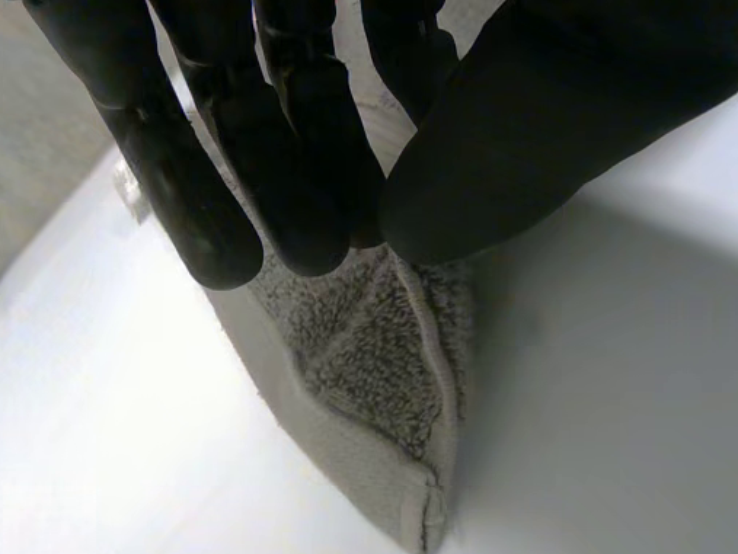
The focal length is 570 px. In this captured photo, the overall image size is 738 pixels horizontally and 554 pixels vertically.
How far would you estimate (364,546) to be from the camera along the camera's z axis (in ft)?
0.444

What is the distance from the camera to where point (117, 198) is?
47.4cm

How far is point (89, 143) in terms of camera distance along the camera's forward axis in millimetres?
601

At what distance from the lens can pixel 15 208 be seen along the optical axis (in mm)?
597

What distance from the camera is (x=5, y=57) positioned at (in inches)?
21.26

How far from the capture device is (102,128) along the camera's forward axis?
0.601 meters

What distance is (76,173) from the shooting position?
60.7 cm

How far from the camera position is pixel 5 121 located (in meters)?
0.561

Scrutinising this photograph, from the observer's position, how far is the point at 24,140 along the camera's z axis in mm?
575
